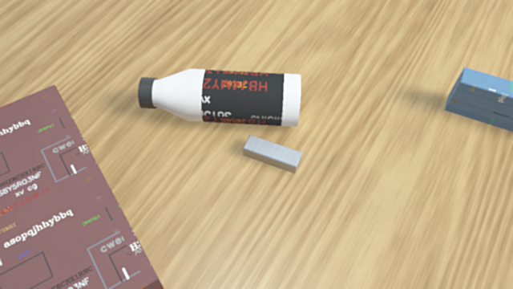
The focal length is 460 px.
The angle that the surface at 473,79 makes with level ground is 1 degree.
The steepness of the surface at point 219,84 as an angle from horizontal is 13 degrees.
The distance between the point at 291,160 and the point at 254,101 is 6.3 centimetres.
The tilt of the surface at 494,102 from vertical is 0 degrees.
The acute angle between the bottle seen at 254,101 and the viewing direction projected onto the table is 88 degrees.
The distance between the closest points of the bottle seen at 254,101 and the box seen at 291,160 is 1.1 centimetres.
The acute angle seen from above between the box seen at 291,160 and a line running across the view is 22 degrees.
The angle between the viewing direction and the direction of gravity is 34 degrees.
